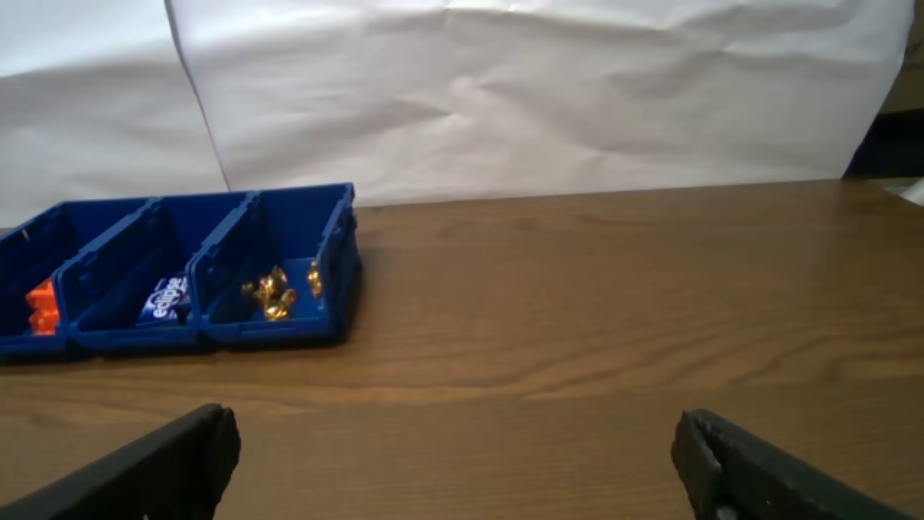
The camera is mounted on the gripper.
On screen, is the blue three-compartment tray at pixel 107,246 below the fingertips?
No.
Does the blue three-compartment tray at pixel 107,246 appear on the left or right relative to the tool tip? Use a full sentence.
Aligning the TCP with the blue three-compartment tray at pixel 107,246 requires a shift to the left.
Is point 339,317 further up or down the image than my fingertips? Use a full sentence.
In the image, point 339,317 appears further up.
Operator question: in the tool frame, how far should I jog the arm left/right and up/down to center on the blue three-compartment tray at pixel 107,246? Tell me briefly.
Shift 29.8 cm to the left and 9.8 cm down.
